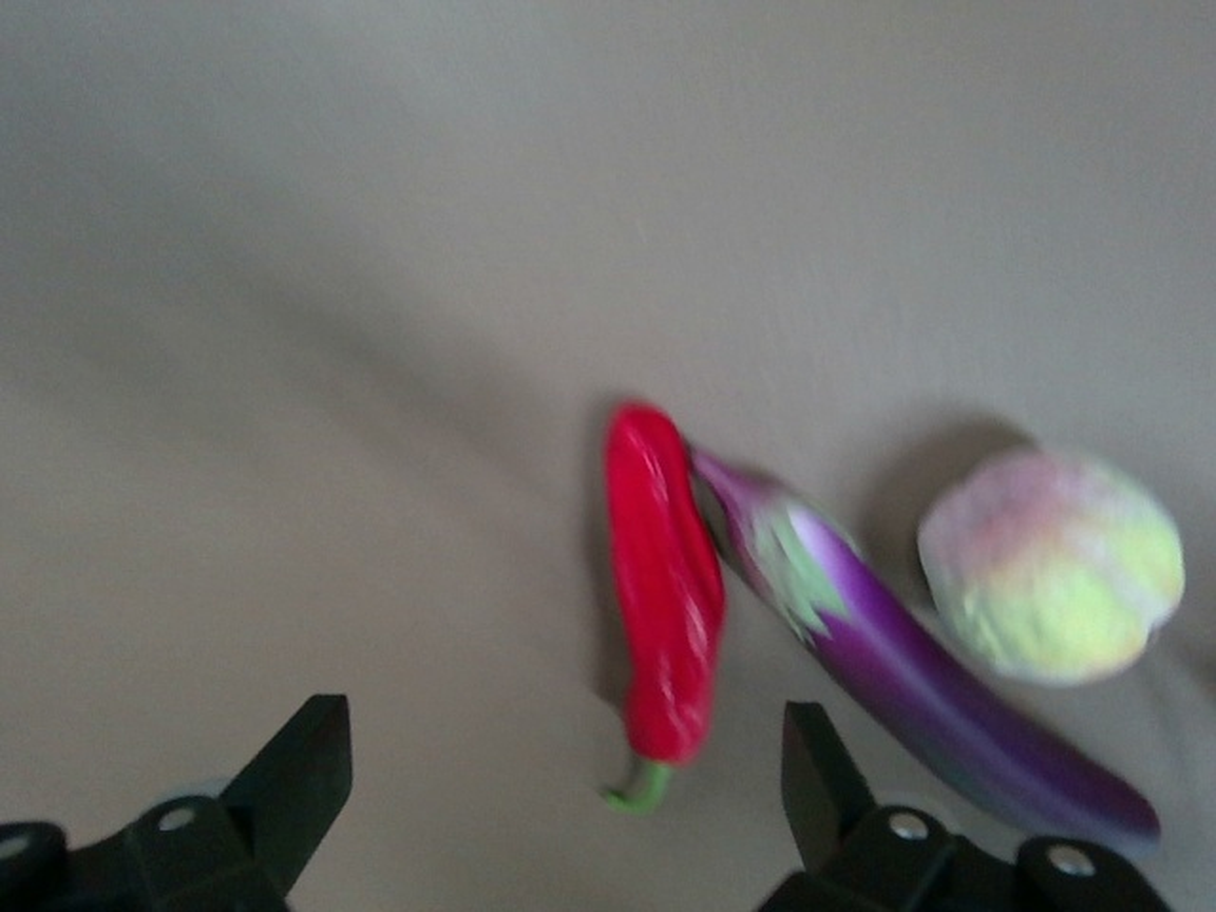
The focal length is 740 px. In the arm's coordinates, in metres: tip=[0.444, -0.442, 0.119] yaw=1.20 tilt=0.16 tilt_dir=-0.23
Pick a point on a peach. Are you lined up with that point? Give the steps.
Peach: pixel (1049, 565)
Where the gripper would land: (579, 548)
Error right in the picture ≈ 0.146 m
Error up in the picture ≈ 0.013 m (measured in the arm's xy plane; from this camera angle, the point appears below the landing spot)
Picture right, in the arm's axes = (cos(yaw), sin(yaw)) = (cos(1.20), sin(1.20)) = (0.362, 0.932)
Picture up, in the arm's axes = (-sin(yaw), cos(yaw)) = (-0.932, 0.362)
Move = error right * picture right + error up * picture up = 0.146 * (0.362, 0.932) + 0.013 * (-0.932, 0.362) = (0.041, 0.141) m
Target = tip + move = (0.444, -0.442) + (0.041, 0.141) = (0.485, -0.301) m
Distance to move = sqrt(0.041^2 + 0.141^2) = 0.147 m
Lined up (within 0.02 m)? 0.147 >= 0.02, so no
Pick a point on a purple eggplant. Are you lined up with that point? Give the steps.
Purple eggplant: pixel (912, 667)
Where the gripper would land: (579, 548)
Error right in the picture ≈ 0.116 m
Error up in the picture ≈ -0.032 m
Picture right, in the arm's axes = (cos(yaw), sin(yaw)) = (cos(1.20), sin(1.20)) = (0.362, 0.932)
Picture up, in the arm's axes = (-sin(yaw), cos(yaw)) = (-0.932, 0.362)
Move = error right * picture right + error up * picture up = 0.116 * (0.362, 0.932) + (-0.032) * (-0.932, 0.362) = (0.072, 0.097) m
Target = tip + move = (0.444, -0.442) + (0.072, 0.097) = (0.516, -0.345) m
Distance to move = sqrt(0.072^2 + 0.097^2) = 0.121 m
Lined up (within 0.02 m)? 0.121 >= 0.02, so no
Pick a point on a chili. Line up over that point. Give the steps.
Chili: pixel (665, 589)
Where the gripper would land: (579, 548)
Error right in the picture ≈ 0.031 m
Error up in the picture ≈ -0.004 m
Picture right, in the arm's axes = (cos(yaw), sin(yaw)) = (cos(1.20), sin(1.20)) = (0.362, 0.932)
Picture up, in the arm's axes = (-sin(yaw), cos(yaw)) = (-0.932, 0.362)
Move = error right * picture right + error up * picture up = 0.031 * (0.362, 0.932) + (-0.004) * (-0.932, 0.362) = (0.015, 0.027) m
Target = tip + move = (0.444, -0.442) + (0.015, 0.027) = (0.459, -0.415) m
Distance to move = sqrt(0.015^2 + 0.027^2) = 0.031 m
Lined up before the move (within 0.02 m)? 0.031 >= 0.02, so no
